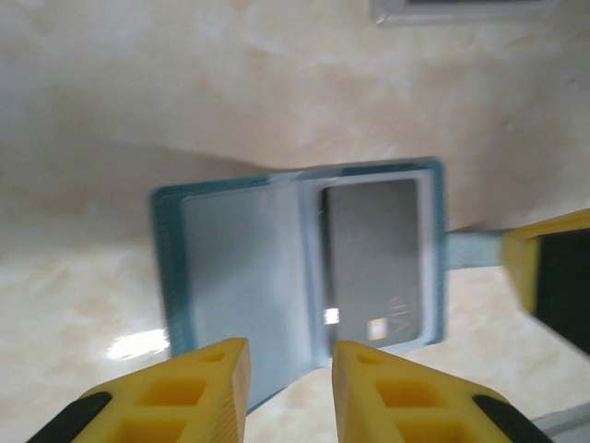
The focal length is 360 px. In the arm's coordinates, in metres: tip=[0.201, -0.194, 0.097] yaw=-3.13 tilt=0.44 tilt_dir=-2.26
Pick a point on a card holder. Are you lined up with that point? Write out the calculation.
Card holder: at (230, 277)
Where the gripper would land: (245, 281)
Error right in the image ≈ -0.006 m
Error up in the image ≈ 0.002 m
Image right, in the arm's axes = (cos(yaw), sin(yaw)) = (cos(-3.13), sin(-3.13)) = (-1.000, -0.012)
Image up, in the arm's axes = (-sin(yaw), cos(yaw)) = (0.012, -1.000)
Move = error right × image right + error up × image up = -0.006 × (-1.000, -0.012) + 0.002 × (0.012, -1.000) = (0.006, -0.002) m
Target = tip + move = (0.201, -0.194) + (0.006, -0.002) = (0.207, -0.196) m
Distance to move = √(0.006² + (-0.002)²) = 0.006 m
Lined up (within 0.02 m)? 0.006 < 0.02, so yes
